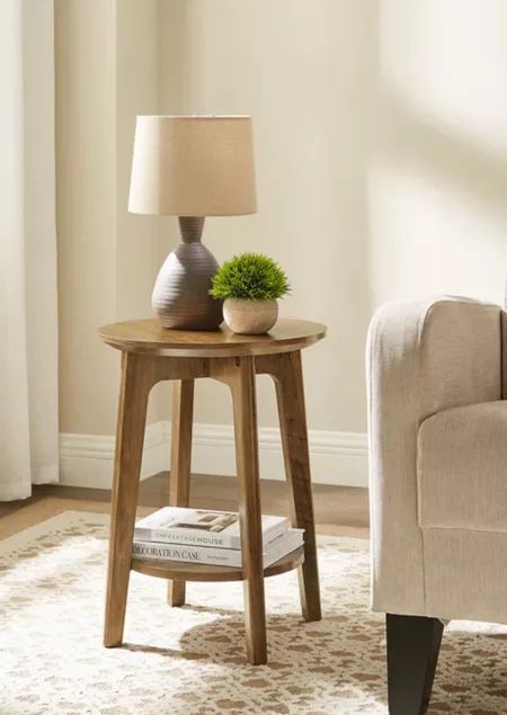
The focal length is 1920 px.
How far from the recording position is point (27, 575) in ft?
13.9

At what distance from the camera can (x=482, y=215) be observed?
5.30 meters

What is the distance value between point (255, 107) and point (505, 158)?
803mm

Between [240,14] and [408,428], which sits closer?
[408,428]

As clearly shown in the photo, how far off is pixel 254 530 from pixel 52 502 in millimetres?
1891

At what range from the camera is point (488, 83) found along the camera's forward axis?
5.23 m

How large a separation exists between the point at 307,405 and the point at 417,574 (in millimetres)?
2701

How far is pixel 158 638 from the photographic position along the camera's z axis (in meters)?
3.65

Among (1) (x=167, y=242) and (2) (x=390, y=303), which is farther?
(1) (x=167, y=242)

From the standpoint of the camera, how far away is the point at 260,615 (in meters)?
3.48

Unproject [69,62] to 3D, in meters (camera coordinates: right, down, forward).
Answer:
(-0.53, -0.85, 5.54)

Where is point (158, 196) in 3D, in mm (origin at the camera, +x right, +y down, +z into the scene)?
(-175, -296, 3520)

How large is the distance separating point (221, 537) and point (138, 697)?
0.43 meters

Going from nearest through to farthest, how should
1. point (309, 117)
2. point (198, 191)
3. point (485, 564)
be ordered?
1. point (485, 564)
2. point (198, 191)
3. point (309, 117)

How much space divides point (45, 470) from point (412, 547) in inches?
107

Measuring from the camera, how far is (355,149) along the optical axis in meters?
5.47

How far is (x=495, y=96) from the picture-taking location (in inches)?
206

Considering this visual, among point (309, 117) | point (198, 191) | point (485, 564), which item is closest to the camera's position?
point (485, 564)

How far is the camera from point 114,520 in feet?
11.7

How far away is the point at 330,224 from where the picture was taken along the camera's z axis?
5.56m

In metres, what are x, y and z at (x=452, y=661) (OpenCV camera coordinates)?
(0.36, 0.55, 3.46)

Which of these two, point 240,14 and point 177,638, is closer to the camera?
point 177,638

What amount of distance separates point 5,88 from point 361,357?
129 centimetres
